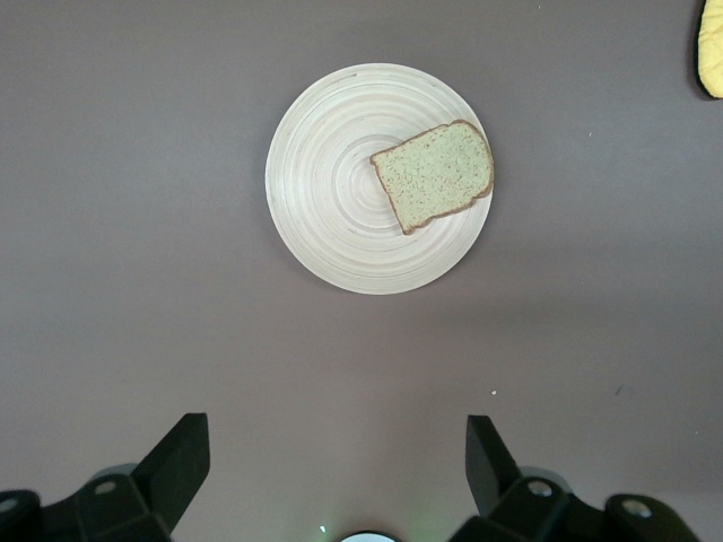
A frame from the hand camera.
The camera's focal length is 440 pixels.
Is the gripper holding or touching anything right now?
No, the gripper is open and isn't holding or touching anything.
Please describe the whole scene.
A slice of bread rests on a round, pale plate on a plain grey surface, seen from above. Two dark gripper fingers reach in from the bottom corners, and part of something yellow shows at the top right edge.
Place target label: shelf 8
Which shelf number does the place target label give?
The label gives shelf 8.
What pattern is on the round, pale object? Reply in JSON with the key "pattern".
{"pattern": "concentric rings"}
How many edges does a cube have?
A cube has 12 edges.
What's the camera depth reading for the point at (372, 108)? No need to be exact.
Approximately 58 centimeters
